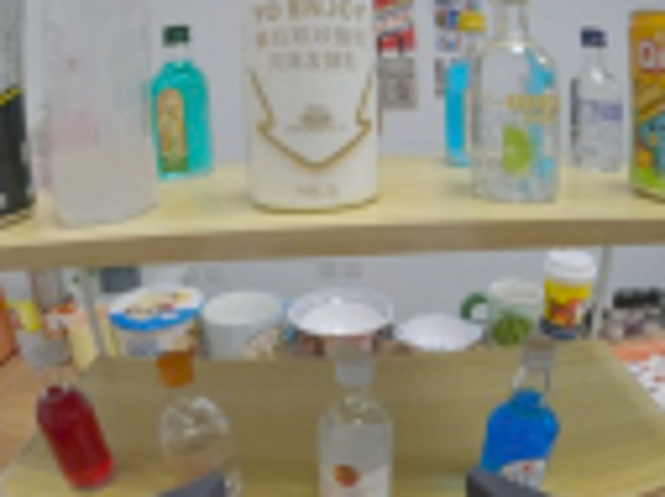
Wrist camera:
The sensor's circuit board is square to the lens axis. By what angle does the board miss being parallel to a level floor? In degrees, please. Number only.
71
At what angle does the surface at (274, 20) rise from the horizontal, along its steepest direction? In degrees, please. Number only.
88
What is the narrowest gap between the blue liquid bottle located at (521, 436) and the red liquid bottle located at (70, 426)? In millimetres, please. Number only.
216
